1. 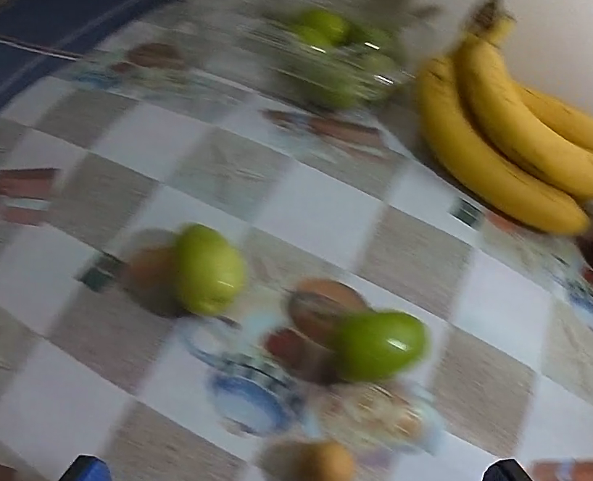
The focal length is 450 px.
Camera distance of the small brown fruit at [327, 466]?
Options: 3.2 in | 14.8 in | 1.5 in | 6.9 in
6.9 in
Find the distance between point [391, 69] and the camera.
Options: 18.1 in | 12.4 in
12.4 in
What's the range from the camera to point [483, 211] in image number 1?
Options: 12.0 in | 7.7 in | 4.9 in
12.0 in
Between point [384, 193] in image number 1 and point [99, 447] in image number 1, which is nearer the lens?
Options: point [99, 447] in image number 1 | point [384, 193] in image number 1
point [99, 447] in image number 1
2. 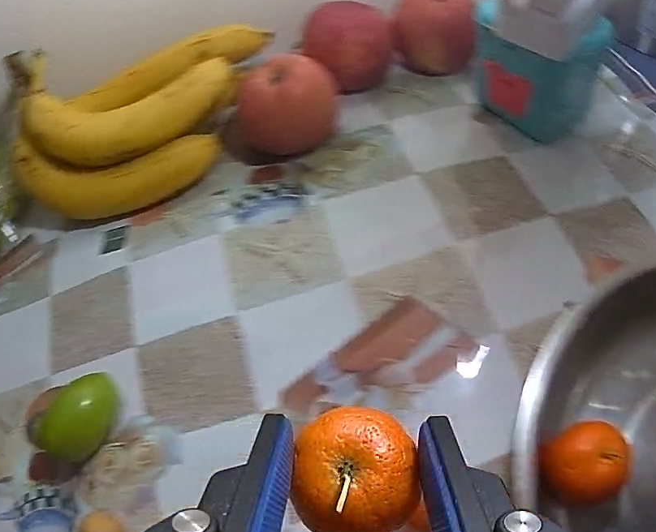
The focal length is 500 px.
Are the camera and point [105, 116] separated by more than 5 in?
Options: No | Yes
Yes
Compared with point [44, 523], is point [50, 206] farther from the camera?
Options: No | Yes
Yes
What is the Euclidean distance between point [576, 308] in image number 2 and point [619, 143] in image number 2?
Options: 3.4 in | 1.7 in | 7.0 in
7.0 in
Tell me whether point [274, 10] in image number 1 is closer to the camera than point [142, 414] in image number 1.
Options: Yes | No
No
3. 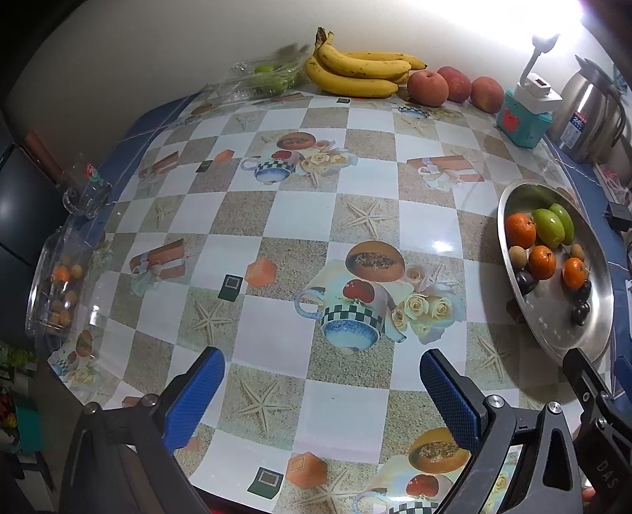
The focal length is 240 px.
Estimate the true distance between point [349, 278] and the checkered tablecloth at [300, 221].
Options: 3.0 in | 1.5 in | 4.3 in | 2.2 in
3.0 in
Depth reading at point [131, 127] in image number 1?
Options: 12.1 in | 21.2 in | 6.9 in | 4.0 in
12.1 in
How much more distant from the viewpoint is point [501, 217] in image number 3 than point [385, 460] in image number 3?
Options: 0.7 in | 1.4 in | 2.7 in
1.4 in
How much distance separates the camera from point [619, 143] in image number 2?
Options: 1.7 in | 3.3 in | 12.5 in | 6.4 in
12.5 in
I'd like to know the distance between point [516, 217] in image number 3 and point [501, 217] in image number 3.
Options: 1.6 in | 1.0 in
1.0 in
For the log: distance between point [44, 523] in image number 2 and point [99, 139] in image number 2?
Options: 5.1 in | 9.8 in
9.8 in
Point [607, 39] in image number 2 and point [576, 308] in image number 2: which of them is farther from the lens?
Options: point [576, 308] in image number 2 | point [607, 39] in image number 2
point [607, 39] in image number 2
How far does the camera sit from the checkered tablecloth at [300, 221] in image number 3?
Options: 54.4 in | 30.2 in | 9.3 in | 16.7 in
9.3 in
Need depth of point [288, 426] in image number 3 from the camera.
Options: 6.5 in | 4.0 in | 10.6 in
6.5 in
